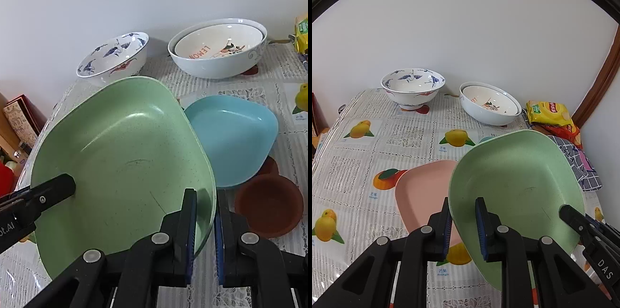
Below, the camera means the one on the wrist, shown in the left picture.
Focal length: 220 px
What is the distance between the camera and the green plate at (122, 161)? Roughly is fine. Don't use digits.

seventeen centimetres

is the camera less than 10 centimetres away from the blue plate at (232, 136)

no

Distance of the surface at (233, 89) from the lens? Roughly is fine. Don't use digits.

thirty-four centimetres

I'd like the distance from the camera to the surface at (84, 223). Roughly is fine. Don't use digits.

sixteen centimetres

